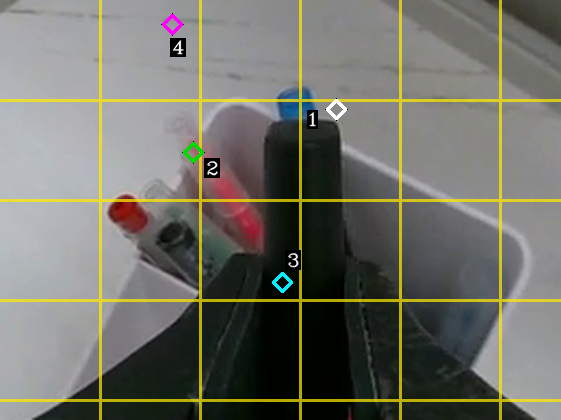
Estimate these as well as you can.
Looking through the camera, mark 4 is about 427 mm away.
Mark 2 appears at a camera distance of 230 mm.
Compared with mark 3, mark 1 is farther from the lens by 263 mm.
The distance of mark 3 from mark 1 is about 271 mm.
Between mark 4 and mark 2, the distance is 214 mm.
